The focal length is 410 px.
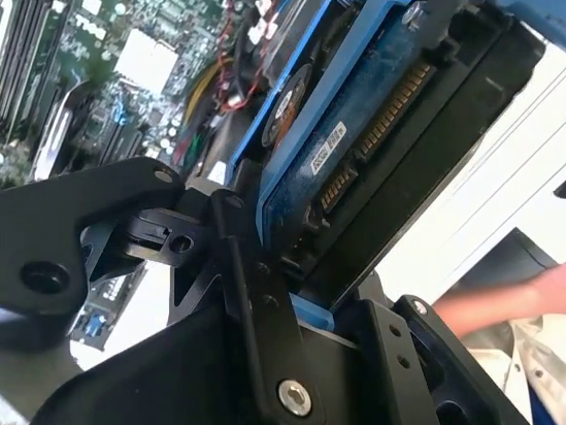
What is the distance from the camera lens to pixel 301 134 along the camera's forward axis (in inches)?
4.74

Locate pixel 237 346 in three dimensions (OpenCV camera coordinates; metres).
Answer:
(-0.008, 0.024, 0.072)

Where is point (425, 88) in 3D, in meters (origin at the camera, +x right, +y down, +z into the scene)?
(0.031, -0.027, 0.090)

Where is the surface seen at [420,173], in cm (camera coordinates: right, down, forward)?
(3.1, -0.9, 9.4)

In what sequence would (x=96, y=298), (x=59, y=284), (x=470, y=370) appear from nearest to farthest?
(x=59, y=284), (x=470, y=370), (x=96, y=298)

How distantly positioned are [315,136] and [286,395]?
73mm

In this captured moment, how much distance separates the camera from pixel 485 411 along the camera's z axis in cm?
9.2

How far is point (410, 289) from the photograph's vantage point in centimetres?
53.6

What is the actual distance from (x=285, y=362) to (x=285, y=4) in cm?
29.0

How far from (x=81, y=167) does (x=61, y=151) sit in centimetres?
6.0

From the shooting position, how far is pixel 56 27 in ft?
1.134

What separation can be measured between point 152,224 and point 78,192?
20mm

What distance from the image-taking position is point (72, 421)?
52mm

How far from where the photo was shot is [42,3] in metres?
0.334

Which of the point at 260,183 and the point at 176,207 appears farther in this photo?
the point at 260,183

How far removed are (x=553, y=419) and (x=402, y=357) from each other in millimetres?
755

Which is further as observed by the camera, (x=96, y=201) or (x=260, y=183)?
(x=260, y=183)

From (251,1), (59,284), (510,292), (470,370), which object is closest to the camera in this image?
(59,284)

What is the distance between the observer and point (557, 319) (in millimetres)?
966

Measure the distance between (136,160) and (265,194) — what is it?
3.9 cm

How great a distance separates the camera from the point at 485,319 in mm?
700

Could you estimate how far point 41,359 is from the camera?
62 mm

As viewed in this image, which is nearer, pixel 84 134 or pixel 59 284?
pixel 59 284
